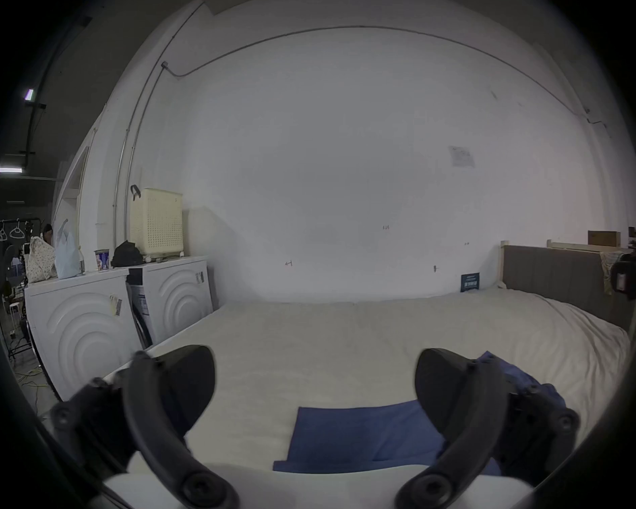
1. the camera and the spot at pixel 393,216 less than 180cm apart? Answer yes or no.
Yes
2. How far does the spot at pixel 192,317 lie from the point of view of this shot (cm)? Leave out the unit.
100.8
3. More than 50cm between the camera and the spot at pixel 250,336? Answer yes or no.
Yes
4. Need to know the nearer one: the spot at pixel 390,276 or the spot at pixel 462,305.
spot at pixel 462,305
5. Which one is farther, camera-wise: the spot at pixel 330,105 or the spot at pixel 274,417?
spot at pixel 330,105
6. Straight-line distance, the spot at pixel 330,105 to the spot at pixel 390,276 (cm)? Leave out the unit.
128.3
